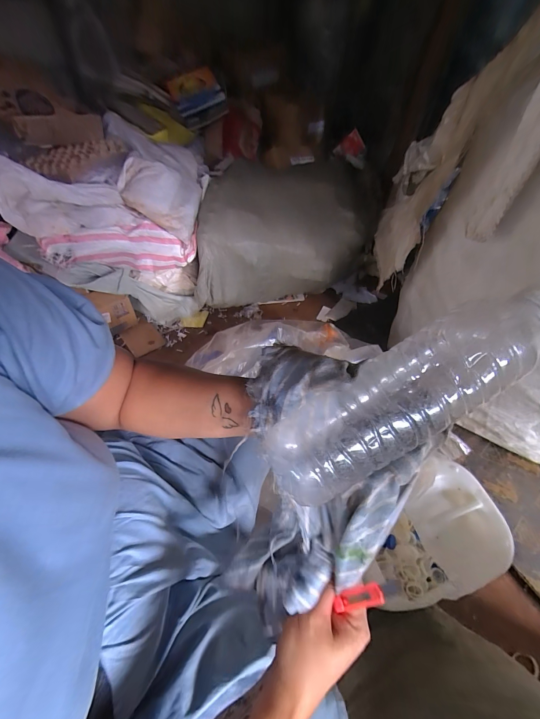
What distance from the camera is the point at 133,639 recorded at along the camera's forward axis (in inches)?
10.87

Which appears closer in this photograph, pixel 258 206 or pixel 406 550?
pixel 406 550

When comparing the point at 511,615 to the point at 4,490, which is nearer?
the point at 4,490

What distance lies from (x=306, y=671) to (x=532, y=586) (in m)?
0.990

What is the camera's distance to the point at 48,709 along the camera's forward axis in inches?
6.83

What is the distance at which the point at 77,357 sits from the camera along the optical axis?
9.29 inches

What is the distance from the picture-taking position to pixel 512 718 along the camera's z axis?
1.290 feet

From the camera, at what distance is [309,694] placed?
0.739 ft

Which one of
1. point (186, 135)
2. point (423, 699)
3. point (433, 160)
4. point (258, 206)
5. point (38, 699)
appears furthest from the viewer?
point (186, 135)

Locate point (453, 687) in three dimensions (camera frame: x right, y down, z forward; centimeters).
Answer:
(28.5, 51.0, 44.6)

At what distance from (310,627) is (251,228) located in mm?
1207

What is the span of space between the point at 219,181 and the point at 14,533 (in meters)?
1.398

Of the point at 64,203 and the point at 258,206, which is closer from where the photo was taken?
the point at 64,203

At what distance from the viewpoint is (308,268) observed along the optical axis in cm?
127.7

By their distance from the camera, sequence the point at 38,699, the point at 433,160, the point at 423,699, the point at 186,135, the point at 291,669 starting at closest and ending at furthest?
the point at 38,699, the point at 291,669, the point at 423,699, the point at 433,160, the point at 186,135

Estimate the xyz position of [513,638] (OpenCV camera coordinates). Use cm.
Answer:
(62.9, 72.0, 74.1)

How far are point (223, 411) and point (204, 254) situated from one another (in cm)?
106.1

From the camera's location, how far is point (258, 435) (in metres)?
0.241

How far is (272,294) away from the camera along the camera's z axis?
4.552 ft

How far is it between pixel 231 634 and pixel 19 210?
1232 mm

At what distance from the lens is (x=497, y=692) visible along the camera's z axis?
0.436 metres

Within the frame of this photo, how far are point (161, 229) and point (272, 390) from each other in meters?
1.130

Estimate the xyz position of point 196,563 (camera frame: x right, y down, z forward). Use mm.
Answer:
(-98, 271, 381)
